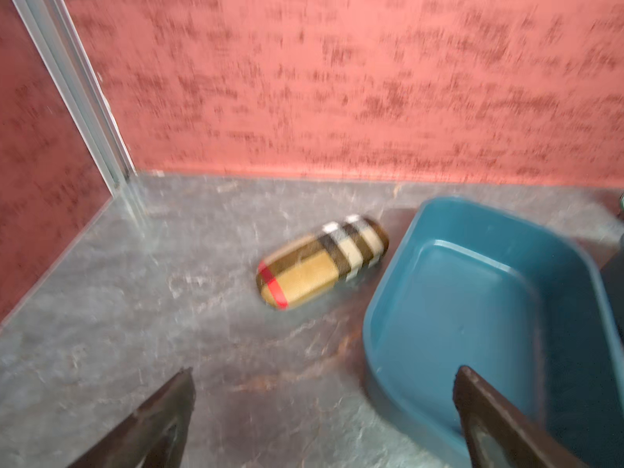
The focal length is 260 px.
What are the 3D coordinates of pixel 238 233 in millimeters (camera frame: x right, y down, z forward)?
(-95, -1, 348)

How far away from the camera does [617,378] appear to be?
16.3 centimetres

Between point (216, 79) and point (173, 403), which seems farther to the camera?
point (216, 79)

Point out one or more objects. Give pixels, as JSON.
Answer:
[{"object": "plaid glasses case", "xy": [321, 263]}]

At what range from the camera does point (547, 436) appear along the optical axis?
0.062m

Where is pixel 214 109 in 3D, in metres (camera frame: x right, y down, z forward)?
(-0.149, -0.180, 0.411)

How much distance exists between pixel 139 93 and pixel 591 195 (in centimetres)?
76.9

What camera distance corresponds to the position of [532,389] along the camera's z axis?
0.691 ft

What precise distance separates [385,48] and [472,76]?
5.57 inches

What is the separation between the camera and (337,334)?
247 mm

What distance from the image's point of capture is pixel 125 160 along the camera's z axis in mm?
442

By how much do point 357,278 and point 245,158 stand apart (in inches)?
11.48

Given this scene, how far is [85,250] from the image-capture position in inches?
12.45

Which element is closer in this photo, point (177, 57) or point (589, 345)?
point (589, 345)

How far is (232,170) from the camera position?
47.9 cm

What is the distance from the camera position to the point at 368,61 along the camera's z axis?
36.9 centimetres

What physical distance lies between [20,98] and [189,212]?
207 mm

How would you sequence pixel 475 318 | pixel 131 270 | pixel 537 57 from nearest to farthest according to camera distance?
pixel 475 318
pixel 131 270
pixel 537 57
